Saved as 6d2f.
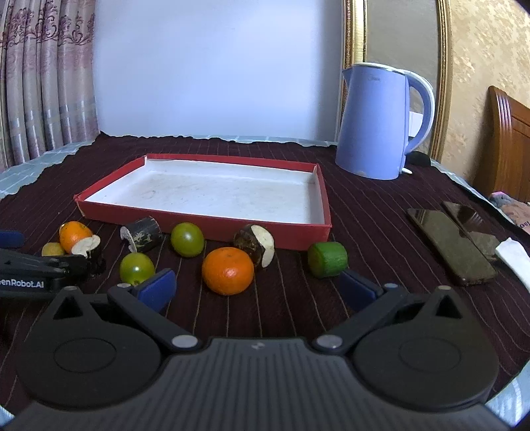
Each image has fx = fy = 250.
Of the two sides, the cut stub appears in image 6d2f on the left.
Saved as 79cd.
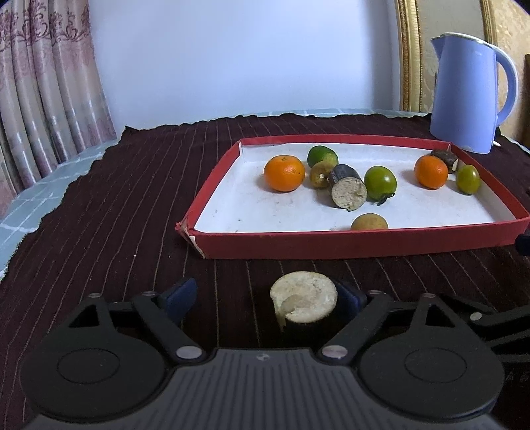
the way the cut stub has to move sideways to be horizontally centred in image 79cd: left.
